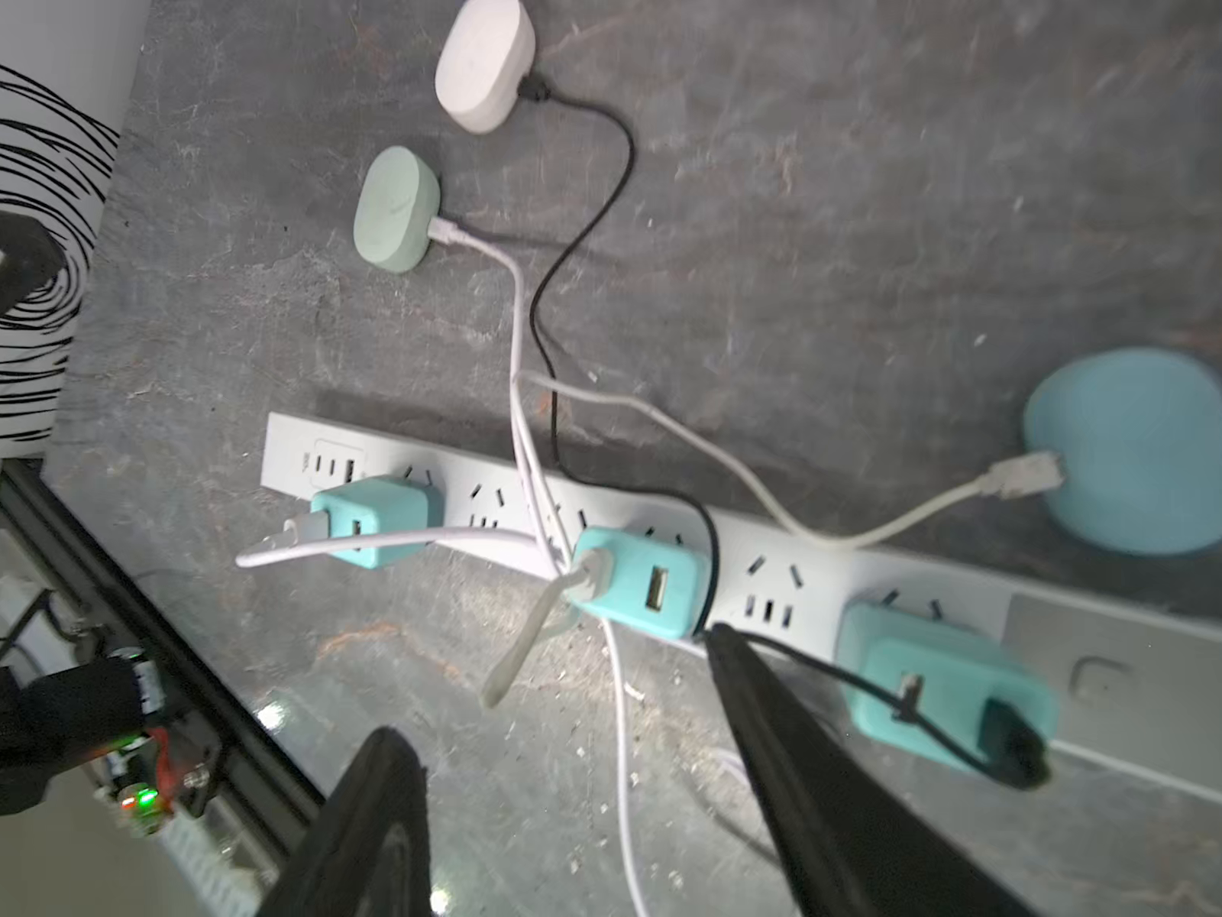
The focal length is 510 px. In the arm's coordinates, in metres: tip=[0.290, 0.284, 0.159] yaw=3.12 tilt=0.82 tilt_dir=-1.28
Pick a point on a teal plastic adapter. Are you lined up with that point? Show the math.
Teal plastic adapter: at (952, 668)
Going straight down, the gripper lands at: (666, 678)
Gap right in the image ≈ 0.090 m
Gap up in the image ≈ 0.010 m
Image right, in the arm's axes = (cos(yaw), sin(yaw)) = (cos(3.12), sin(3.12)) = (-1.000, 0.022)
Image up, in the arm's axes = (-sin(yaw), cos(yaw)) = (-0.022, -1.000)
Move = gap right · image right + gap up · image up = 0.090 · (-1.000, 0.022) + 0.010 · (-0.022, -1.000) = (-0.090, -0.008) m
New position = tip + move = (0.290, 0.284) + (-0.090, -0.008) = (0.200, 0.276) m
Distance to move = √((-0.090)² + (-0.008)²) = 0.090 m
Lined up (within 0.02 m)? 0.090 ≥ 0.02, so no
